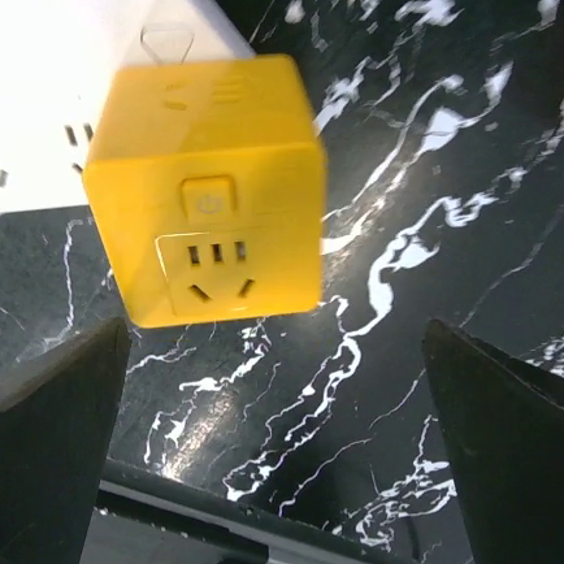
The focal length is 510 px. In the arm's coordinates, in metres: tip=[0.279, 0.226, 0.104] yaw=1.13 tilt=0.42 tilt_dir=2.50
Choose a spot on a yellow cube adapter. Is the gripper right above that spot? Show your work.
Yellow cube adapter: at (204, 174)
Spot straight below the gripper: (272, 313)
Offset right in the image ~ -0.017 m
Offset up in the image ~ 0.047 m
Image right, in the arm's axes = (cos(yaw), sin(yaw)) = (cos(1.13), sin(1.13)) = (0.427, 0.904)
Image up, in the arm's axes = (-sin(yaw), cos(yaw)) = (-0.904, 0.427)
Move = offset right * image right + offset up * image up = -0.017 * (0.427, 0.904) + 0.047 * (-0.904, 0.427) = (-0.050, 0.005) m
Goal = tip + move = (0.279, 0.226) + (-0.050, 0.005) = (0.229, 0.231) m
Length of the move = sqrt((-0.050)**2 + 0.005**2) = 0.050 m
Lined up (within 0.02 m)? 0.050 >= 0.02, so no
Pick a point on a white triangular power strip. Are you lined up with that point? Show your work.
White triangular power strip: at (22, 31)
Spot straight below the gripper: (272, 313)
Offset right in the image ~ -0.072 m
Offset up in the image ~ 0.079 m
Image right, in the arm's axes = (cos(yaw), sin(yaw)) = (cos(1.13), sin(1.13)) = (0.427, 0.904)
Image up, in the arm's axes = (-sin(yaw), cos(yaw)) = (-0.904, 0.427)
Move = offset right * image right + offset up * image up = -0.072 * (0.427, 0.904) + 0.079 * (-0.904, 0.427) = (-0.102, -0.031) m
Goal = tip + move = (0.279, 0.226) + (-0.102, -0.031) = (0.177, 0.195) m
Length of the move = sqrt((-0.102)**2 + (-0.031)**2) = 0.107 m
Lined up (within 0.02 m)? 0.107 >= 0.02, so no
